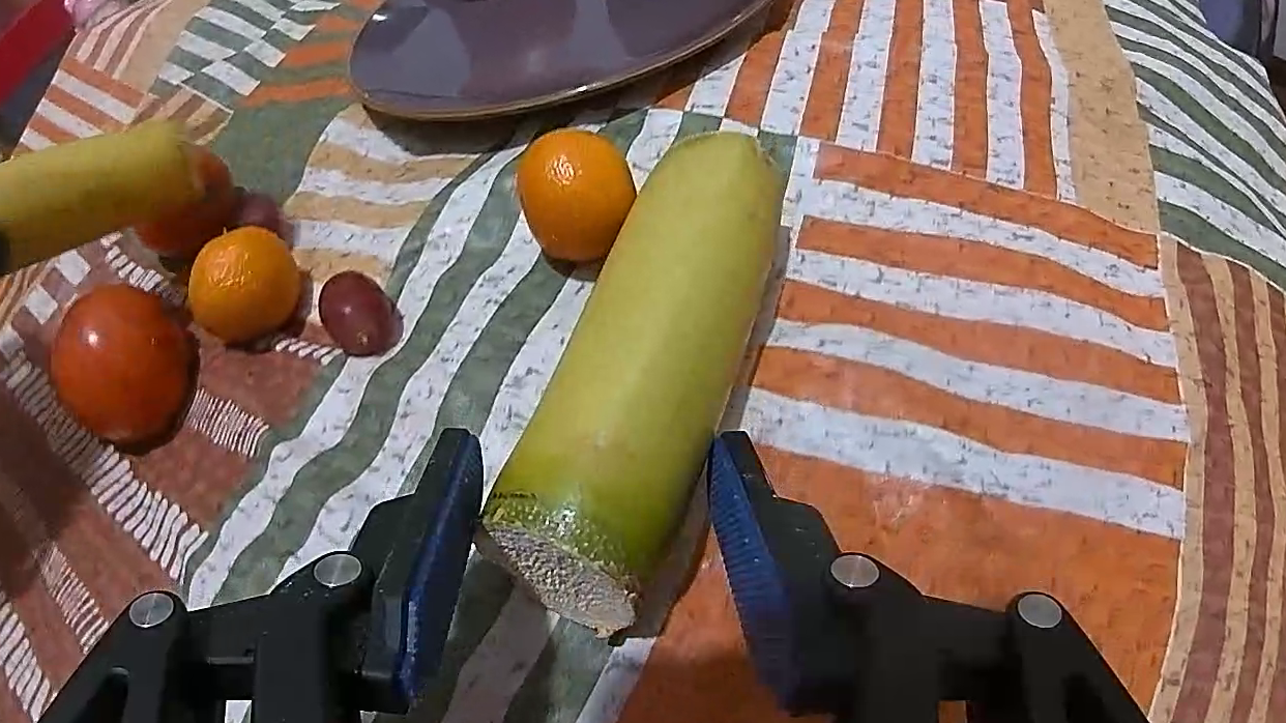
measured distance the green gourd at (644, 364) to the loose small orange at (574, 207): 54 millimeters
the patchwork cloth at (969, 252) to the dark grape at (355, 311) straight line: 163 millimeters
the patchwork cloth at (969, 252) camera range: 148 millimeters
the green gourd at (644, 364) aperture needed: 32 millimeters
